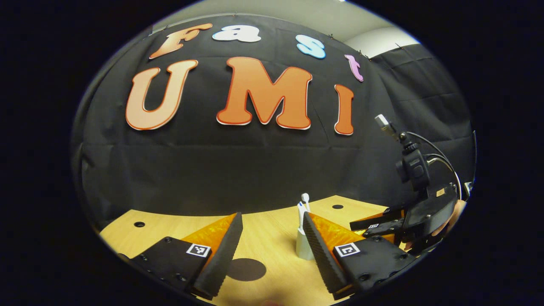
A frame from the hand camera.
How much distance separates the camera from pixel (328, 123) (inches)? 23.7 inches
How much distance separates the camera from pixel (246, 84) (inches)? 16.9 inches
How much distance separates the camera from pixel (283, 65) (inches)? 18.5 inches
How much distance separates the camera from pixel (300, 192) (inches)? 23.8 inches
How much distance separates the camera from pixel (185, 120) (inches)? 15.1 inches
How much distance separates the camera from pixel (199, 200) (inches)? 17.8 inches
